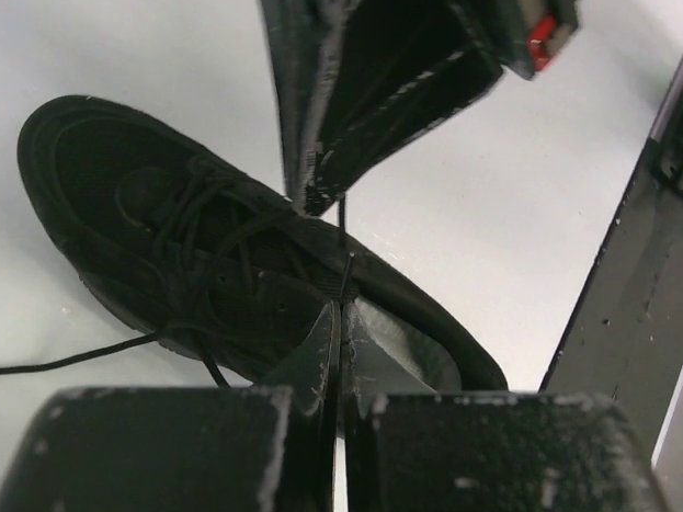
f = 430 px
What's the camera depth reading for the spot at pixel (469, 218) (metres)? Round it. 0.33 meters
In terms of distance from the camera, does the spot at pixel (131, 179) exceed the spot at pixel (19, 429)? no
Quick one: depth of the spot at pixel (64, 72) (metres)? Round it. 0.26 meters
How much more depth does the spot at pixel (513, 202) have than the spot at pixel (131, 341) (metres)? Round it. 0.09 meters
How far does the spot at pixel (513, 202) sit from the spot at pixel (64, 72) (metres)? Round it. 0.33 meters
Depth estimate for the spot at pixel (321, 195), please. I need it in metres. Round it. 0.15 meters
